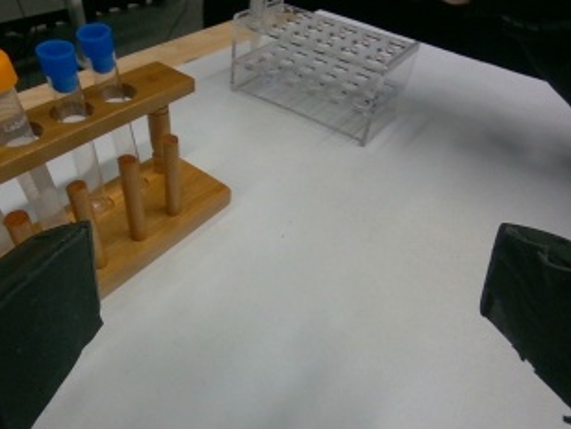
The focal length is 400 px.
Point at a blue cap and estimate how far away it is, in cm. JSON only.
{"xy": [54, 51], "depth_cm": 18.6}
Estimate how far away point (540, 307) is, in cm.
7.1
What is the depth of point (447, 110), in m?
0.43
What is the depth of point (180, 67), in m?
0.45
